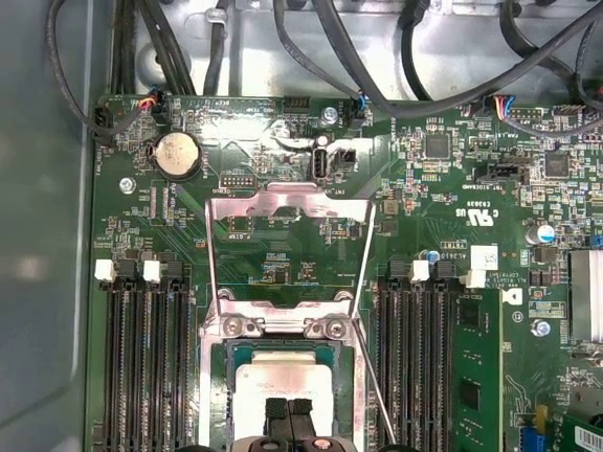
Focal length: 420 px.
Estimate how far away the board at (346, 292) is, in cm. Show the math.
Real size ≈ 22.3 cm
Edges: (90, 292), (567, 292)
Size in the image = 567 - 90 = 477 px
Depth = focal length · real size / size in the image = 420 · 22.3 / 477 = 19.6 cm
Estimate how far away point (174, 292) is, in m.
0.19
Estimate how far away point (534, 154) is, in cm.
19.7
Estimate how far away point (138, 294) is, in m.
0.19
